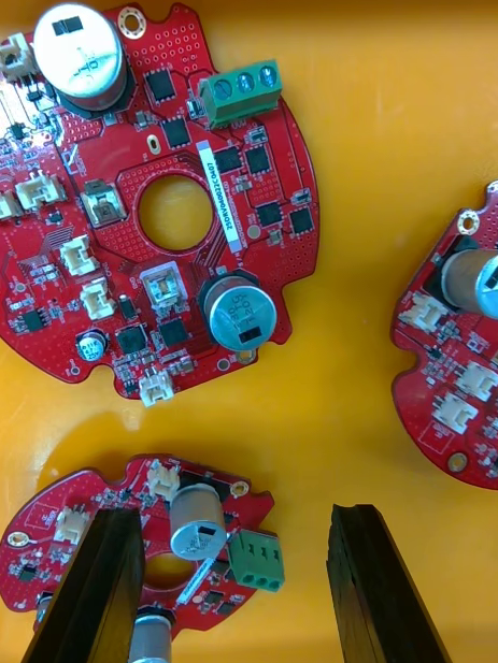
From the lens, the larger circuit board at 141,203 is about 107 millimetres away.
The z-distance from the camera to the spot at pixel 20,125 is 91 millimetres.
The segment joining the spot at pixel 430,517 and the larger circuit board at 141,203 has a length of 144 millimetres.
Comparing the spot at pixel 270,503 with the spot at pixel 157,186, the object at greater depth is the spot at pixel 270,503.
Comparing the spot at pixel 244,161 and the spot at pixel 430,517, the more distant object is the spot at pixel 430,517.
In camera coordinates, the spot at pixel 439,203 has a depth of 115 millimetres.
